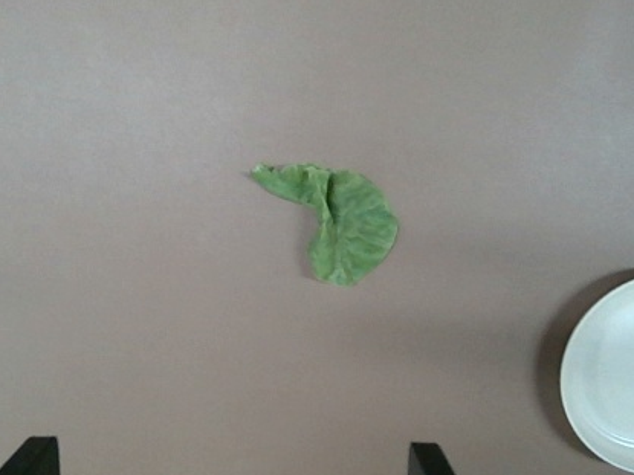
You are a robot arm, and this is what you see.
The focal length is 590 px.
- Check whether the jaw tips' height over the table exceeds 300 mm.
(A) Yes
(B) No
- A
